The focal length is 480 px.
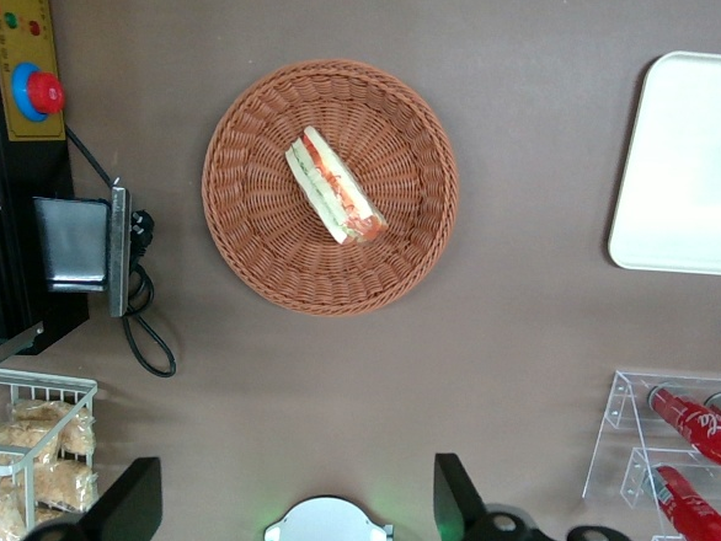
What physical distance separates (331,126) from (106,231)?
0.924ft

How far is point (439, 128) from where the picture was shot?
529mm

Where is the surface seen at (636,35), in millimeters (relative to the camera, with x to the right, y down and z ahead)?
(324, -276, 553)

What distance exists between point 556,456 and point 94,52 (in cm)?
81.7

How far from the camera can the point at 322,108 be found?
1.840 feet

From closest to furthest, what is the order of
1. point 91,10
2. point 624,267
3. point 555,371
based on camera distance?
point 91,10 < point 624,267 < point 555,371

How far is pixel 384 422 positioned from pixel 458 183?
13.86 inches

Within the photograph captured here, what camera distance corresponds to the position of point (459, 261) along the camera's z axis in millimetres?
625

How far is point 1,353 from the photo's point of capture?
18.44 inches

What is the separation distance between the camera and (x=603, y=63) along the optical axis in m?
0.56

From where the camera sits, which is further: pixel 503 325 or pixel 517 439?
pixel 517 439

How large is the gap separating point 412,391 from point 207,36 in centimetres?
52.4

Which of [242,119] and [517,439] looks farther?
[517,439]

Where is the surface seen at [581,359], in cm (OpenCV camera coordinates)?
(31.1, 12.6, 66.5)

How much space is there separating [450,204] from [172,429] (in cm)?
50.4

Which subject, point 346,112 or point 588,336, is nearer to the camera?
point 346,112

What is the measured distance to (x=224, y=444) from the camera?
69.6 cm

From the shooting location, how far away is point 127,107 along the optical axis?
0.57 m

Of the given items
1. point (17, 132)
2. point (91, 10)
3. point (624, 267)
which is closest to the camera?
point (17, 132)

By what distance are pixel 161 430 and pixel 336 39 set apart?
57.9 cm

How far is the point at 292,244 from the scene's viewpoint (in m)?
0.60

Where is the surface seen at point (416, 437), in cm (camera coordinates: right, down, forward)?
(8.2, 24.4, 69.5)

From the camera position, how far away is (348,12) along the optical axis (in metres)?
0.54
